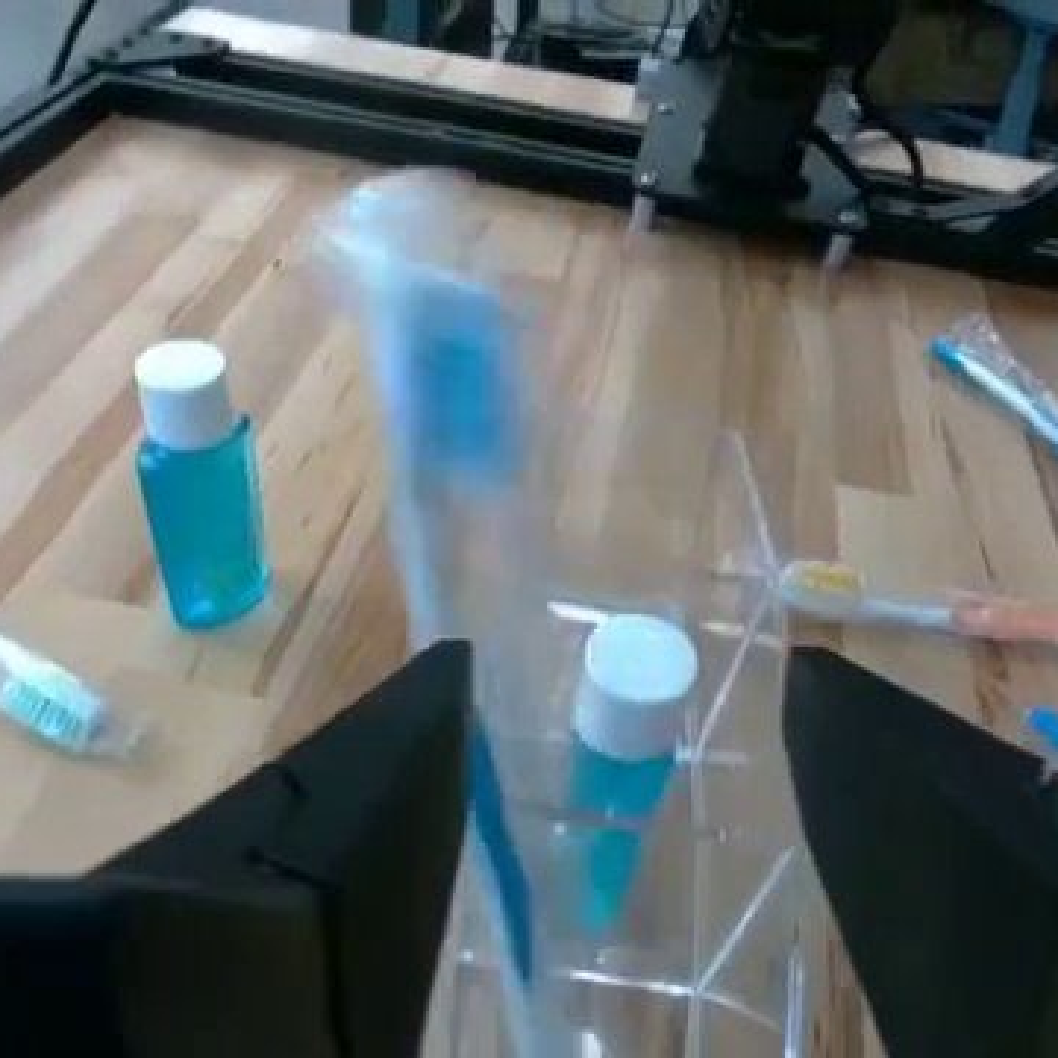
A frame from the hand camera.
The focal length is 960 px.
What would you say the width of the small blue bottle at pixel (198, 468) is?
It measures about 0.031 meters.
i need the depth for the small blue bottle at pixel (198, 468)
Depth: 0.257 meters.
